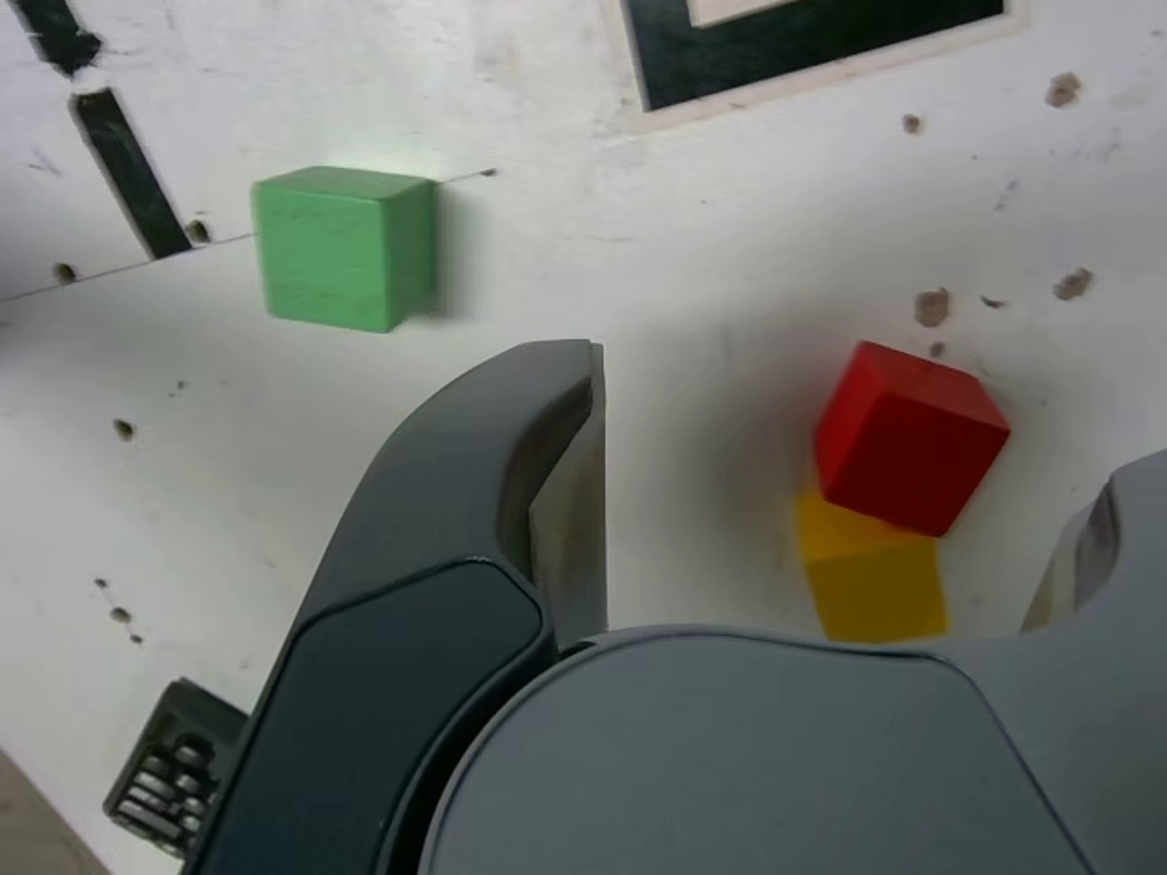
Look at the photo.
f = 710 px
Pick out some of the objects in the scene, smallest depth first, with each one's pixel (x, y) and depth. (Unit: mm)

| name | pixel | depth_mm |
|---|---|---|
| black plastic part | [679, 61] | 200 |
| green cube | [340, 247] | 203 |
| red cube | [903, 440] | 203 |
| yellow cube | [872, 580] | 231 |
| black plastic part | [123, 161] | 247 |
| black plastic part | [185, 750] | 370 |

